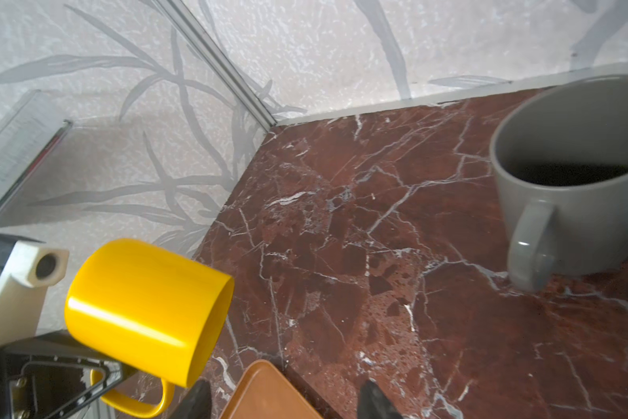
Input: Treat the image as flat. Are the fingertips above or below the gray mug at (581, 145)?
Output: below
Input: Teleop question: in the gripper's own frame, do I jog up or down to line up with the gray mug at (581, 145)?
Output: up
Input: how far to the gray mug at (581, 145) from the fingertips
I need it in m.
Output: 0.259m
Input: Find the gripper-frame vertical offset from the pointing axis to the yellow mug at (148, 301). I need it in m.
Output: down: 0.026m
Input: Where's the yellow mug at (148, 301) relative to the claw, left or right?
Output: left
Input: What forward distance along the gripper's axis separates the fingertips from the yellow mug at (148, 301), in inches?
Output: 3.1in
